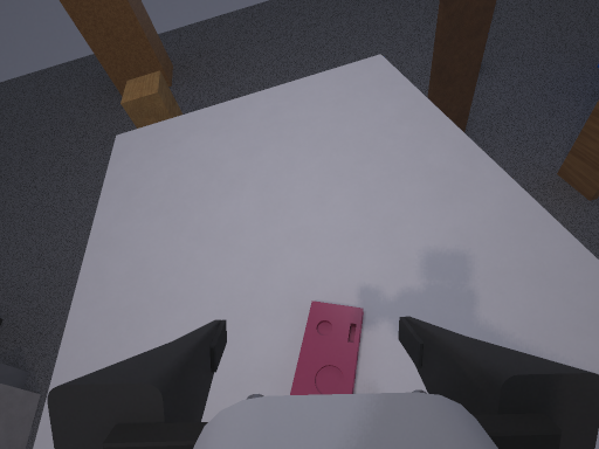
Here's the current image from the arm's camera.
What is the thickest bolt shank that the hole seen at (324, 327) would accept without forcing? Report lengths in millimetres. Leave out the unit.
20
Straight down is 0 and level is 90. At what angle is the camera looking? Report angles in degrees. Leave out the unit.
41
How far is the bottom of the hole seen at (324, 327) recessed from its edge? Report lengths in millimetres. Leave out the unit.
6
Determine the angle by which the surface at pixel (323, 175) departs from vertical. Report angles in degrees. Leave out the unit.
90
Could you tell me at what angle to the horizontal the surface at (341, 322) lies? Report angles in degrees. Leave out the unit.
0
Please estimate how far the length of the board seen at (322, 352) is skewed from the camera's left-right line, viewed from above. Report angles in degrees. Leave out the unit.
76
